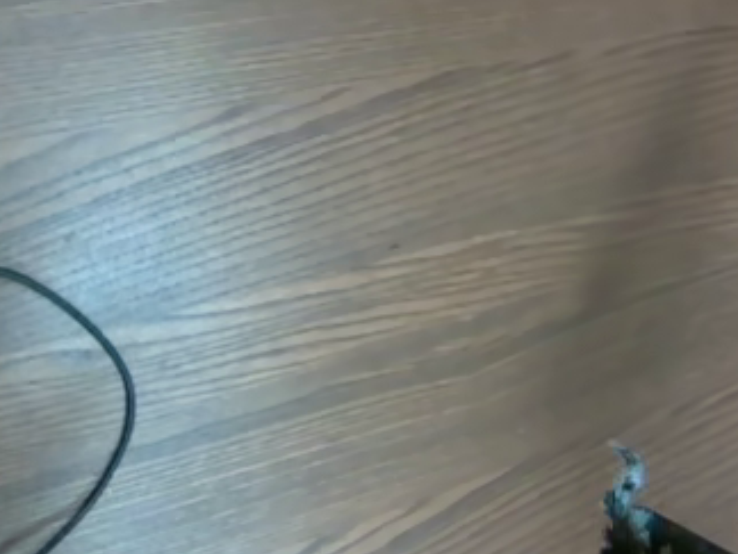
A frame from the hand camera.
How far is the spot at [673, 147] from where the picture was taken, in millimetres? approximately 631 mm
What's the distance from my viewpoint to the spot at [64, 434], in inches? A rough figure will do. approximately 16 in
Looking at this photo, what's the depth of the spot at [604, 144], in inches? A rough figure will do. approximately 24 in
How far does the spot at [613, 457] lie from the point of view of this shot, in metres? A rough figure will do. approximately 0.59 m
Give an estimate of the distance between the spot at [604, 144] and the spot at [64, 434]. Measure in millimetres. approximately 446 mm
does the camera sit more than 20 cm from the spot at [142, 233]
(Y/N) Y
